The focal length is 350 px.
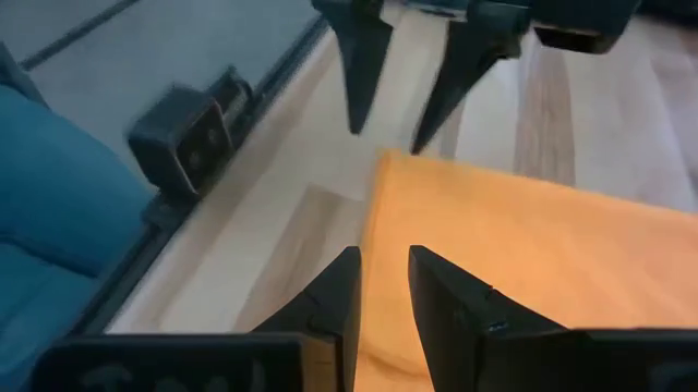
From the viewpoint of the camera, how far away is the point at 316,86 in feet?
0.907

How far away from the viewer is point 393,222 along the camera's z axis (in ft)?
0.683

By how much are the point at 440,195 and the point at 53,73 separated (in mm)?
1649

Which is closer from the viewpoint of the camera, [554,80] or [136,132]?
[136,132]

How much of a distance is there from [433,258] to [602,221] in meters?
0.188

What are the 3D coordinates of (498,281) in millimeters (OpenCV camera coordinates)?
(82, 46, 193)

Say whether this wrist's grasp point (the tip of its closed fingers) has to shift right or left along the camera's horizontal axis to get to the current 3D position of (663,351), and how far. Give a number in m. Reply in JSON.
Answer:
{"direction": "right", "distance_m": 0.021}

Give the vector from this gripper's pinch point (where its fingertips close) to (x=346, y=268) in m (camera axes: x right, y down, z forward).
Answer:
(-0.011, -0.001, -0.023)

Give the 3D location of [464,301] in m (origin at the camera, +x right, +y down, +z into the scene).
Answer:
(0.023, 0.020, 0.069)

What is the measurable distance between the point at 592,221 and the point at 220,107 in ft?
0.774

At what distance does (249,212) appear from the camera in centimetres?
20.4

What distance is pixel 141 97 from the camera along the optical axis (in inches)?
50.51

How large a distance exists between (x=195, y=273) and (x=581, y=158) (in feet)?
0.898

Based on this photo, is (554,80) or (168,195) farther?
(554,80)

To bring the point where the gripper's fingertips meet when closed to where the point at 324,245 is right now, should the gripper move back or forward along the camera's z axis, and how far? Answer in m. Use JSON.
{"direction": "forward", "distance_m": 0.088}

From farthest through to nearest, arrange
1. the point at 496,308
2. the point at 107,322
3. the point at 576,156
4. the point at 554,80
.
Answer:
the point at 554,80
the point at 576,156
the point at 107,322
the point at 496,308

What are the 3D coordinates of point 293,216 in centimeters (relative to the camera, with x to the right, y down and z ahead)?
(-3.2, 1.0, 20.6)

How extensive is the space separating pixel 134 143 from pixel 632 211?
0.294 metres

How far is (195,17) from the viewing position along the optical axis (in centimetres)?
160.9

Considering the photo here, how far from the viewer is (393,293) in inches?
7.16

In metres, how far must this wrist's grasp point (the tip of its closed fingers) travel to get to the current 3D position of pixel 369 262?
0.083

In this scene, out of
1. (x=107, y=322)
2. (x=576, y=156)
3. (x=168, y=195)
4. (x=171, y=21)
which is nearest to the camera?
(x=107, y=322)

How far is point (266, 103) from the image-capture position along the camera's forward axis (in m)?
0.260

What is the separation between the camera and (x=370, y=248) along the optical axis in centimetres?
19.6

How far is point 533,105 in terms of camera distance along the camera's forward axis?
294 mm

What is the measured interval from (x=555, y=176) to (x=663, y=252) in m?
0.075
